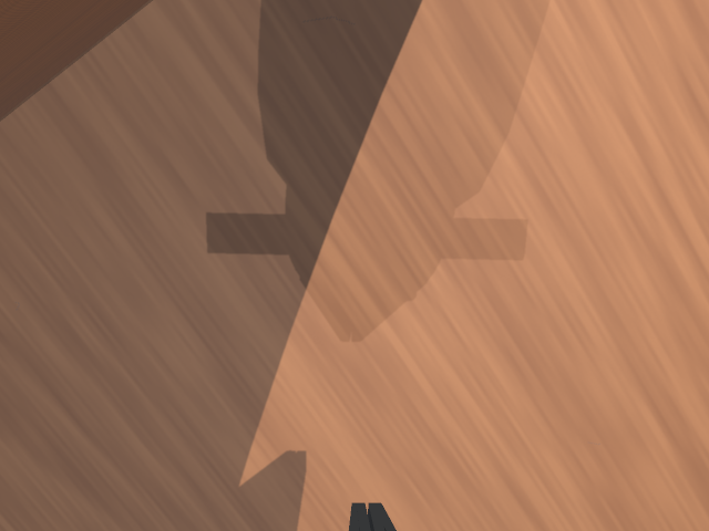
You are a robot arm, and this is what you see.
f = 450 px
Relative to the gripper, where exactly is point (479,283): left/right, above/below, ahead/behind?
6.0 cm right / 4.9 cm up / 8.5 cm forward
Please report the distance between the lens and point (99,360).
about 21.3 cm
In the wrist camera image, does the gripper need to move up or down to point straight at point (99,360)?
up
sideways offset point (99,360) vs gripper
11.5 cm left
